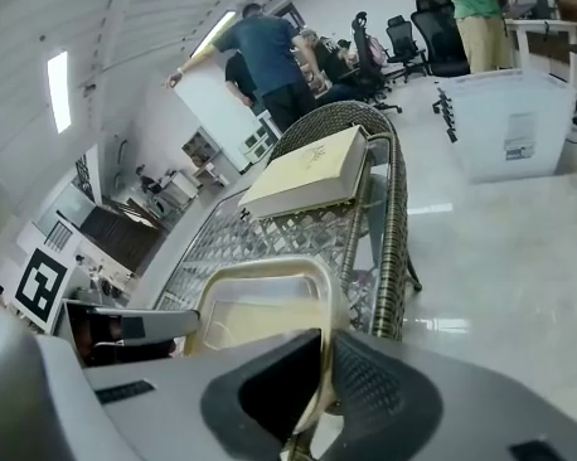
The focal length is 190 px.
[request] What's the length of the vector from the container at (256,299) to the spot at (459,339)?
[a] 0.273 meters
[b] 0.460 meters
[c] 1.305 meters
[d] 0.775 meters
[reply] [d] 0.775 meters
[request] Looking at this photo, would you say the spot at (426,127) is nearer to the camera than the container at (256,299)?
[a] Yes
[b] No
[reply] [b] No
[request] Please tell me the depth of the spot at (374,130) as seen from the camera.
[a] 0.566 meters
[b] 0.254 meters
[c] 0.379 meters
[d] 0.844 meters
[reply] [a] 0.566 meters
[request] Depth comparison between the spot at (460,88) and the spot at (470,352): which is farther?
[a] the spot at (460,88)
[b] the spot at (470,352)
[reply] [a] the spot at (460,88)
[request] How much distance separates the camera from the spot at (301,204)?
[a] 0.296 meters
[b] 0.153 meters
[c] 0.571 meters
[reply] [a] 0.296 meters
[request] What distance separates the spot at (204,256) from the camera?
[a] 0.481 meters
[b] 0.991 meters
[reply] [a] 0.481 meters
